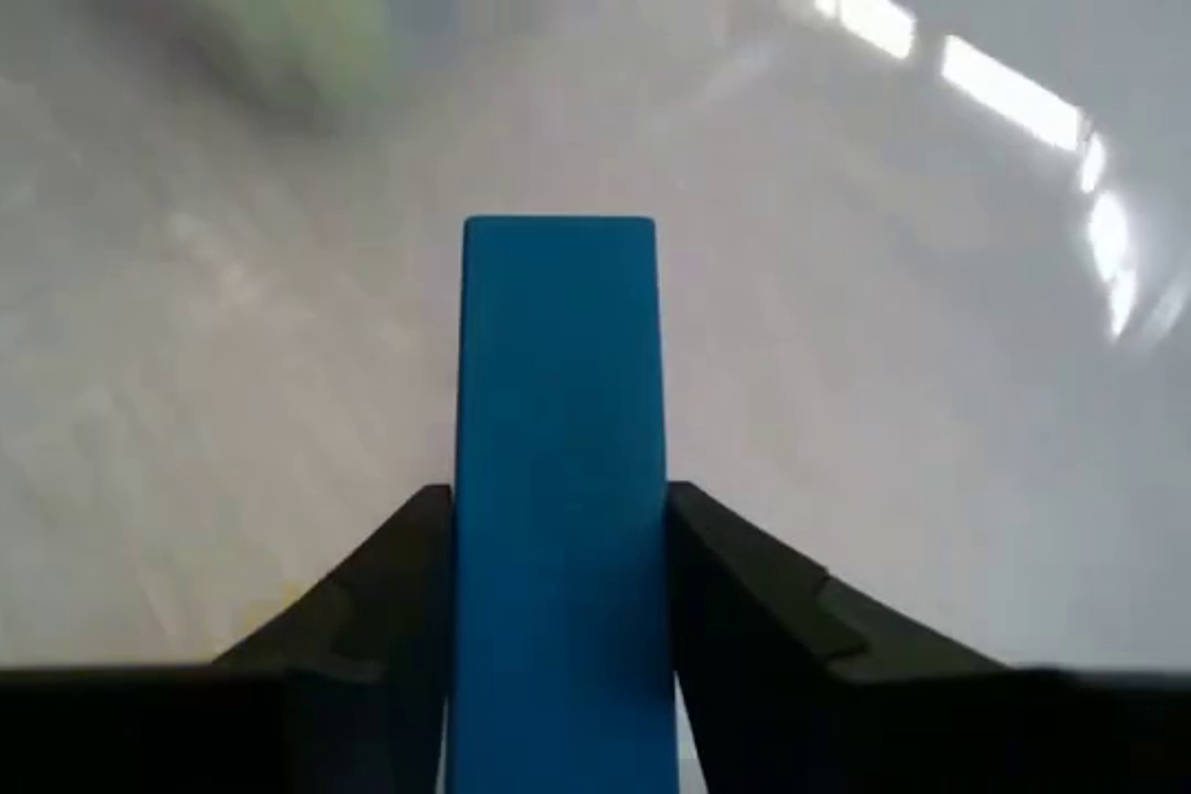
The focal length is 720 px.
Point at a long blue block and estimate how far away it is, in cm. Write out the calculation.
Position in the image: (565, 691)
Edge pixels: (457, 505), (662, 505)
Size in pixels = 662 - 457 = 205 px
Physical size ≈ 2.7 cm
Depth = focal length × physical size / size in pixels = 720 × 2.7 / 205 = 9.5 cm
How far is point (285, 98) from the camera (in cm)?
19.6
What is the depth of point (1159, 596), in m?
0.15
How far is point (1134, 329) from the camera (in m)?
0.18
